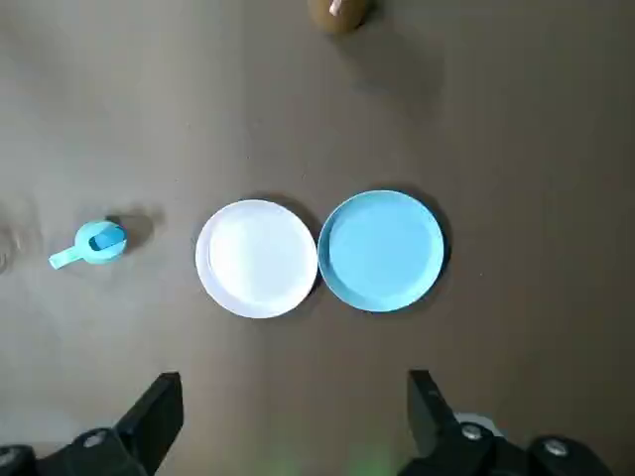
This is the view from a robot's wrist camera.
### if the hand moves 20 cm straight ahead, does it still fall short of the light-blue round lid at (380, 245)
Yes.

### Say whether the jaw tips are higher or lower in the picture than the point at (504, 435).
Higher.

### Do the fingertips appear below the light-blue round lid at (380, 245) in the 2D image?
Yes.

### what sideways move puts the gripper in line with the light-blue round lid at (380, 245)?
Right: 10 cm.

